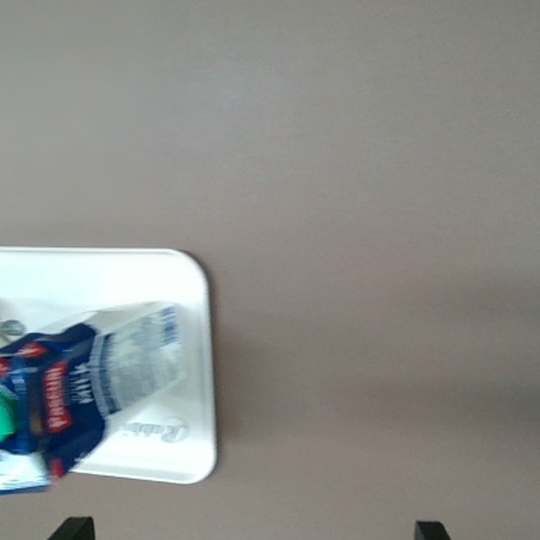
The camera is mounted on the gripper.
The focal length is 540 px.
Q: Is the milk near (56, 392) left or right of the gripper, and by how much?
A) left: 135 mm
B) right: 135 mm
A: A)
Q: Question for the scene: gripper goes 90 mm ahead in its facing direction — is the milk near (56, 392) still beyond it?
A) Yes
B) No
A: A)
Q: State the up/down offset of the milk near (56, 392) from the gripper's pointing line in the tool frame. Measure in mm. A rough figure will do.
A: up: 7 mm
